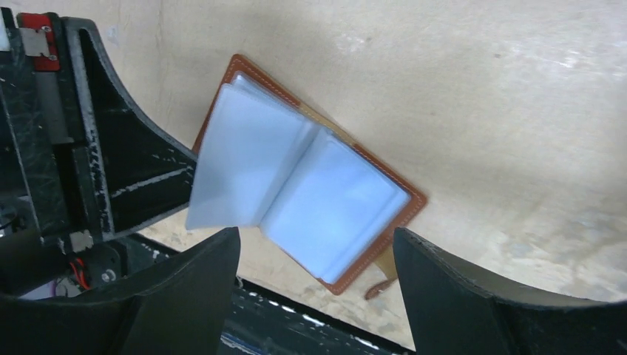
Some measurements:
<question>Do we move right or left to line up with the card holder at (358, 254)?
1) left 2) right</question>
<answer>2)</answer>
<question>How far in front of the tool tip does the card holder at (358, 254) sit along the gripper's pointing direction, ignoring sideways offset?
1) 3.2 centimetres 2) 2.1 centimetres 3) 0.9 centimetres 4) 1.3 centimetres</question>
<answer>1)</answer>
